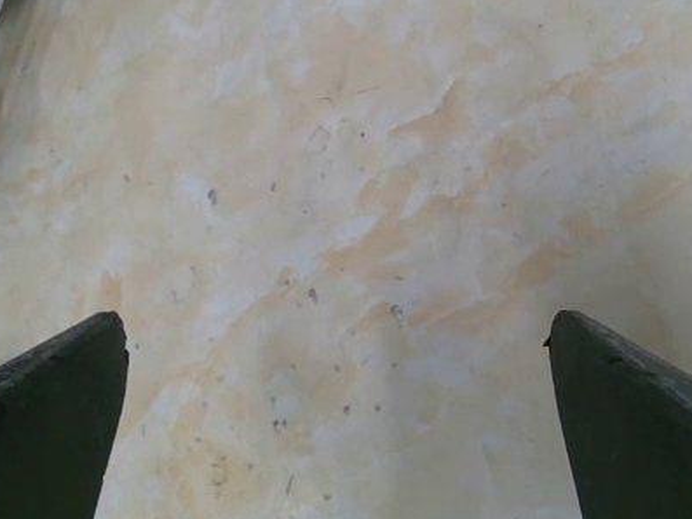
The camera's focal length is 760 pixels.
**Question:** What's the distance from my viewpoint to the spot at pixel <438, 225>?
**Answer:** Approx. 22.2 centimetres.

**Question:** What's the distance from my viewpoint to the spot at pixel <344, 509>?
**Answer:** Approx. 21.9 centimetres.

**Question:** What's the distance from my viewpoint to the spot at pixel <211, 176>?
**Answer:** Approx. 26.8 centimetres.

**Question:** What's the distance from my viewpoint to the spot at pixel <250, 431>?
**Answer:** Approx. 24.0 centimetres.

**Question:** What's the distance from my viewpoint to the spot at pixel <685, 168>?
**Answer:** Approx. 19.0 centimetres.

